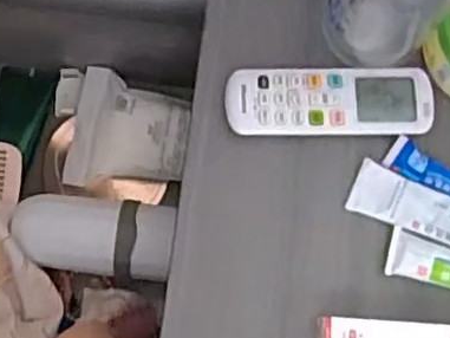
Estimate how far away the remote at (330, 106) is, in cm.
51.0
